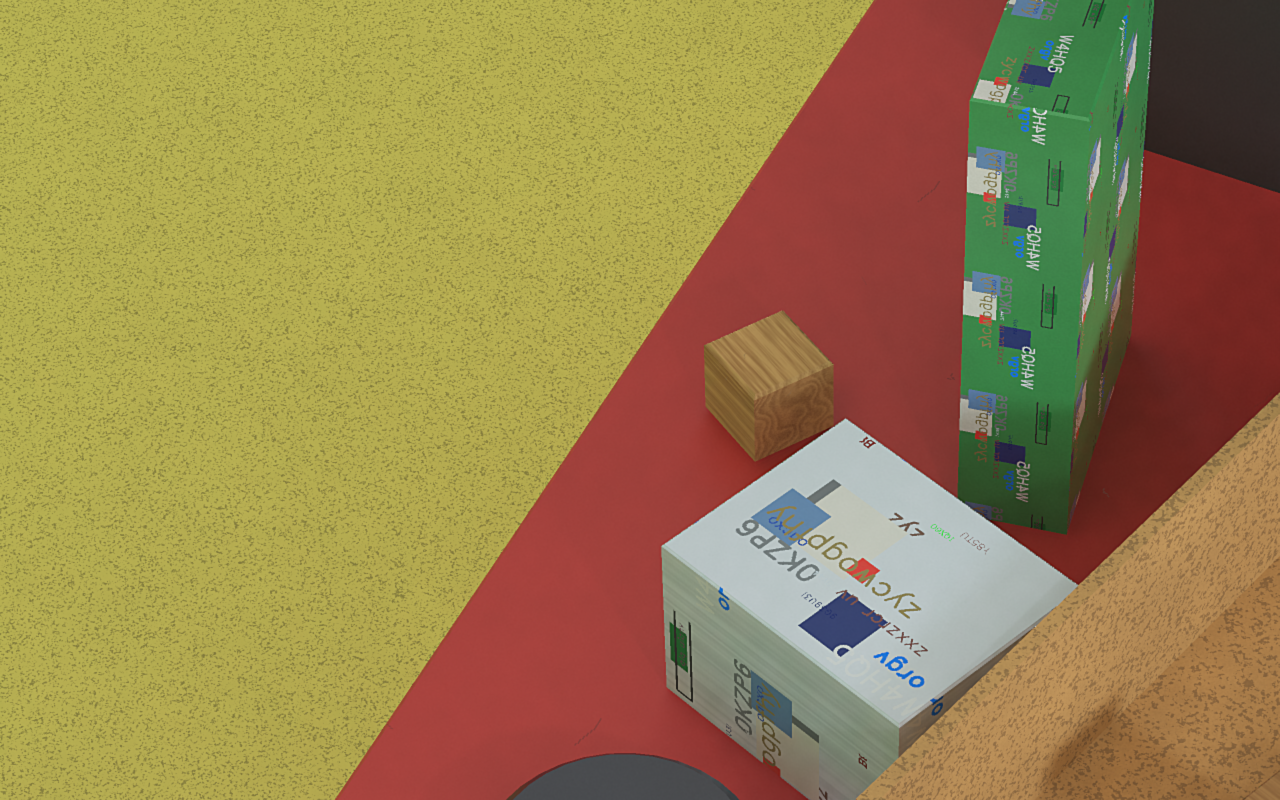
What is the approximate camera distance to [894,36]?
5.239 ft

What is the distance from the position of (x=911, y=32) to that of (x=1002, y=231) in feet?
0.924

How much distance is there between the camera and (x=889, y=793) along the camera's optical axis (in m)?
1.243

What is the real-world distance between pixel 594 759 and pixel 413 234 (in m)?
1.170

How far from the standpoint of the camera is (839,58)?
1589mm

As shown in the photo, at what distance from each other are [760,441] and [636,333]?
0.956 metres

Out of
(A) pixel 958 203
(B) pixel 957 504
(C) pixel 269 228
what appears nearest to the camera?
(B) pixel 957 504

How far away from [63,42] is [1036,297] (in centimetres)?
133.6

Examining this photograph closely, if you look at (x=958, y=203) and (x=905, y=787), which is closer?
(x=905, y=787)

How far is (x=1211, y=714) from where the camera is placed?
135.4 cm

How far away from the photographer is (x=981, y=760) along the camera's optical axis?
1285 mm

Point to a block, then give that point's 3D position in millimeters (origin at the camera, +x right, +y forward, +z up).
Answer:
[769,385], at (43, 1424, 5)

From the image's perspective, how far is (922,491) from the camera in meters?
1.338

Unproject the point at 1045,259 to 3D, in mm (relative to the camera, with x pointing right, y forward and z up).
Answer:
(125, 1332, 43)

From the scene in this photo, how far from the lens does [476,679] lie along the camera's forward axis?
1377mm

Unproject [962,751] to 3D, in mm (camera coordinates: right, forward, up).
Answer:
(94, 1271, -103)

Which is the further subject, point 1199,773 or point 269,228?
point 269,228

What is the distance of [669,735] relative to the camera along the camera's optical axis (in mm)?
1358
